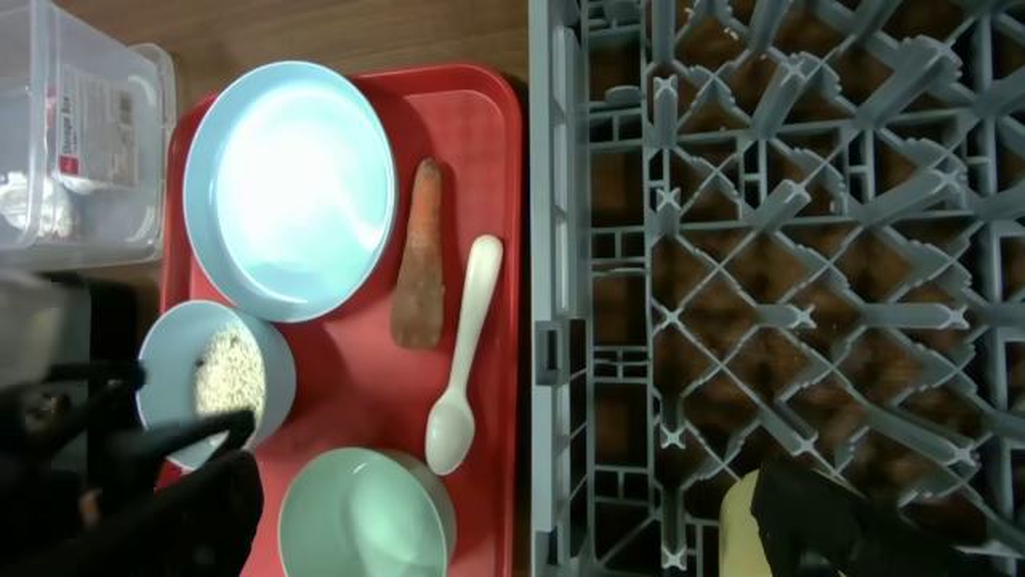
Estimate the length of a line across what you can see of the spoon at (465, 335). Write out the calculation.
Physical span ≈ 15.8 cm
Opposite edges: (444, 474), (480, 236)
Apparent span = sqrt((480 - 444)^2 + (474 - 236)^2) = 241 px
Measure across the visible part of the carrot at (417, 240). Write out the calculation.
Physical span ≈ 12.0 cm
Opposite edges: (417, 170), (417, 348)
Apparent span = 348 - 170 = 178 px
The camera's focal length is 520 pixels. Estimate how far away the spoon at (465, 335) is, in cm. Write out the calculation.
Distance from the camera = focal length * physical span / apparent span = 520 * 15.8 / 241 = 34.1 cm
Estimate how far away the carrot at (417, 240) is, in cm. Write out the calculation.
Distance from the camera = focal length * physical span / apparent span = 520 * 12.0 / 178 = 35.1 cm
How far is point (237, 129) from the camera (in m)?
0.404
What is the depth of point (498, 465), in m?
0.339
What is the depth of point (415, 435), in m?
0.360
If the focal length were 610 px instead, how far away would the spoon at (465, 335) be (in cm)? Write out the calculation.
Distance from the camera = focal length * physical span / apparent span = 610 * 15.8 / 241 = 40.0 cm
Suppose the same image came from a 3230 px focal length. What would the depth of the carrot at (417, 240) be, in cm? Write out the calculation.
Distance from the camera = focal length * physical span / apparent span = 3230 * 12.0 / 178 = 217.8 cm
